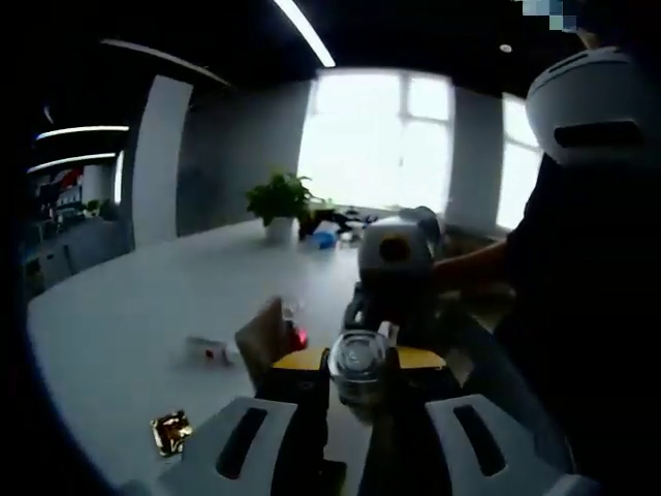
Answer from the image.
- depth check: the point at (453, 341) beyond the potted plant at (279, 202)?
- nope
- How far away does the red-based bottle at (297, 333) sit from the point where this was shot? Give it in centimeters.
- 20.3cm
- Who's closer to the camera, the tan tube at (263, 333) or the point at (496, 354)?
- the tan tube at (263, 333)
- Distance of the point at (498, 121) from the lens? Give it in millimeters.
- 1777mm
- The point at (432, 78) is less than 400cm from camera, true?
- yep
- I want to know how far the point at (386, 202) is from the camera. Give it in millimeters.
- 2310mm
